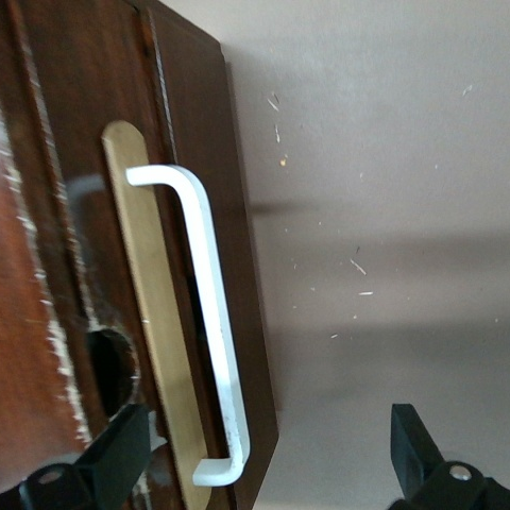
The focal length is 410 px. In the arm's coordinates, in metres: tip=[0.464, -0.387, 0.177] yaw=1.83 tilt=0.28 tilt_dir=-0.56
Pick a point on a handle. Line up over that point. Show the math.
Handle: pixel (213, 472)
Where the gripper would land: (329, 272)
Gap right in the picture ≈ -0.041 m
Gap up in the picture ≈ -0.061 m
Picture right, in the arm's axes = (cos(yaw), sin(yaw)) = (cos(1.83), sin(1.83)) = (-0.256, 0.967)
Picture up, in the arm's axes = (-sin(yaw), cos(yaw)) = (-0.967, -0.256)
Move = gap right × picture right + gap up × picture up = -0.041 × (-0.256, 0.967) + (-0.061) × (-0.967, -0.256) = (0.069, -0.024) m
New position = tip + move = (0.464, -0.387) + (0.069, -0.024) = (0.533, -0.411) m
Distance to move = √(0.069² + (-0.024)²) = 0.073 m
Lined up to begin with (within 0.02 m)? 0.073 ≥ 0.02, so no
